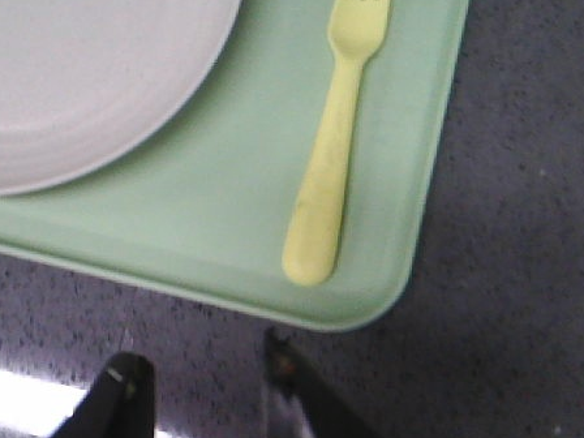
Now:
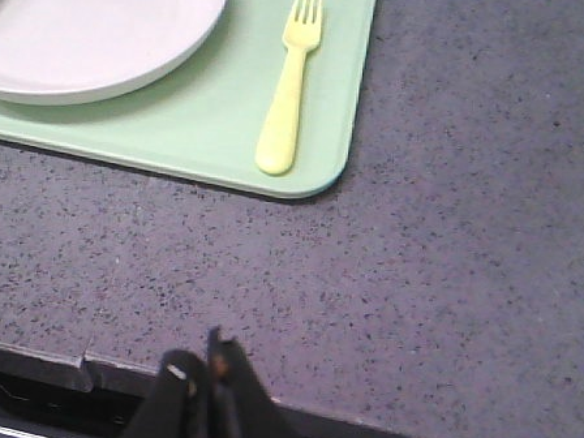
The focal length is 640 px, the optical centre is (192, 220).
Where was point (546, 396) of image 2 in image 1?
out of view
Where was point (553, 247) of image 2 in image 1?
out of view
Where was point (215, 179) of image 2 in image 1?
[227, 304]
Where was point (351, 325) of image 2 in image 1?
out of view
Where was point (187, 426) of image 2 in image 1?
on the gripper
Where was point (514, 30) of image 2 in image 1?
out of view
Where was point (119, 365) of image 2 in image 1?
out of view
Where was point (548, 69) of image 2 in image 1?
out of view
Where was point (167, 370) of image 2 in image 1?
on the gripper
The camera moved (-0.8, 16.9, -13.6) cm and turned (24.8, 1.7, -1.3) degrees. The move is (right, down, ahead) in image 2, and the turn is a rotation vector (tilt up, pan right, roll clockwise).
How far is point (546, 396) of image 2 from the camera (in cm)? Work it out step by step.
Same point in image 1: out of view, so can't triangulate
Depth ≈ 30.5 cm
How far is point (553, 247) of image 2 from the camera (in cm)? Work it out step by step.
Same point in image 1: out of view, so can't triangulate
Depth ≈ 35.2 cm
